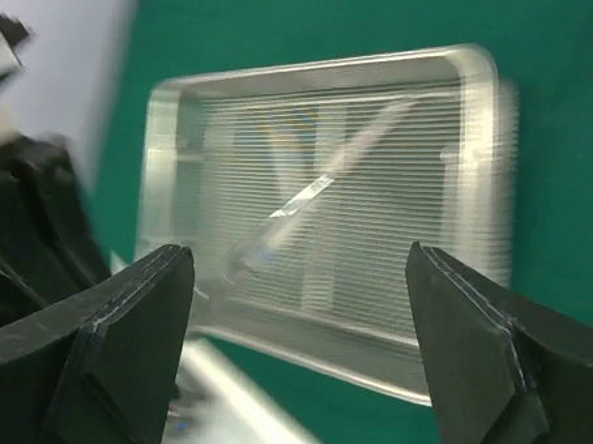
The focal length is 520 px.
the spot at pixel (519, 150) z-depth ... 15.0 in
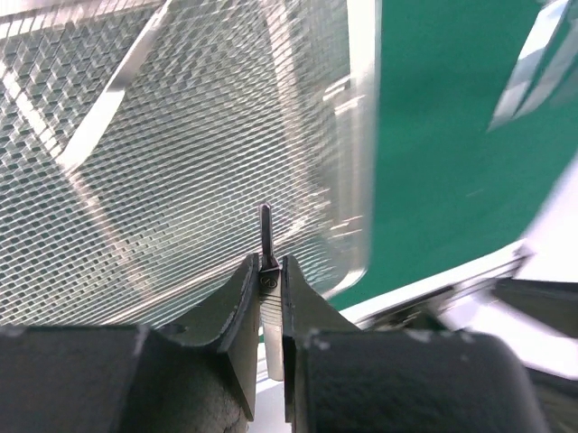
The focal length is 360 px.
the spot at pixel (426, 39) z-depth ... 11.5 in
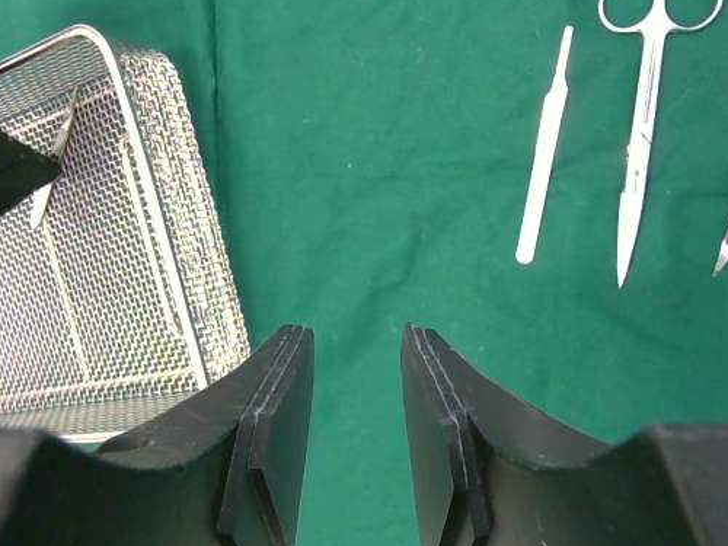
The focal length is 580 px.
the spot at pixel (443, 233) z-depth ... 13.3 in
